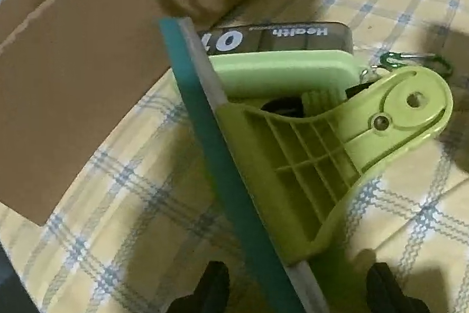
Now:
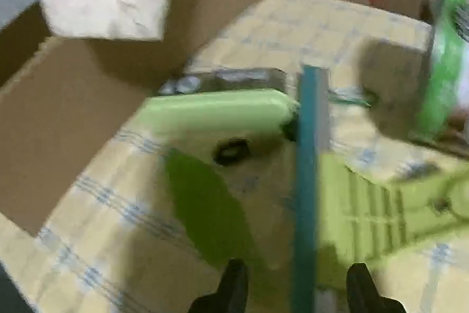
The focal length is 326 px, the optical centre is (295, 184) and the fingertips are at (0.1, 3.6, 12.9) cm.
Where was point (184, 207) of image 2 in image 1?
[225, 194]
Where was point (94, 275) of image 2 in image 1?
[110, 277]
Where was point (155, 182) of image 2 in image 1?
[188, 160]
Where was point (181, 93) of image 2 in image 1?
[222, 52]
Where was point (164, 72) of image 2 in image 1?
[201, 29]
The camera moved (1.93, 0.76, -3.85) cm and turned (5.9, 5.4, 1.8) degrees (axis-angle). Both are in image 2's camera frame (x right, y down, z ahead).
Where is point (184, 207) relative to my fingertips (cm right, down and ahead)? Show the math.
Match in image 1: (225, 194)
Lens distortion: small
Corrected for the turn = (225, 194) rotated by (-5.9, -5.4, -1.8) degrees = (192, 231)
Disparity in y = 231 - 207 = 24 px
Pixels from centre = 231 - 184 = 47 px
Depth = (focal length * move down - pixels from centre * move ahead) / disparity = (326 * 0.76 - 47 * (-3.85)) / 24 = (247.76 - (-180.95)) / 24 = 428.71 / 24 = 17.9 cm
Right of the camera: about -6.4 cm
Down from the camera: about 1.3 cm
Offset = (right, down, depth) - fingertips = (-6.4, 1.3, 17.9) - (0.1, 3.6, 12.9) = (-6.5, -2.3, 5.0) cm
Is that point where the fingertips would close? no
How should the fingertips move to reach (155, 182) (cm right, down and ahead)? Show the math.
Match in image 1: (188, 160)
Lens distortion: small
Corrected for the turn = (188, 160) rotated by (-5.9, -5.4, -1.8) degrees = (153, 197)
Disparity in y = 197 - 182 = 15 px
Pixels from centre = 197 - 184 = 13 px
Depth = (focal length * move down - pixels from centre * move ahead) / disparity = (326 * 0.76 - 13 * (-3.85)) / 15 = (247.76 - (-50.05)) / 15 = 297.81 / 15 = 19.9 cm
Right of the camera: about -9.2 cm
Down from the camera: about -0.1 cm
Offset = (right, down, depth) - fingertips = (-9.2, -0.1, 19.9) - (0.1, 3.6, 12.9) = (-9.3, -3.7, 7.0) cm
Is that point where the fingertips would close? no
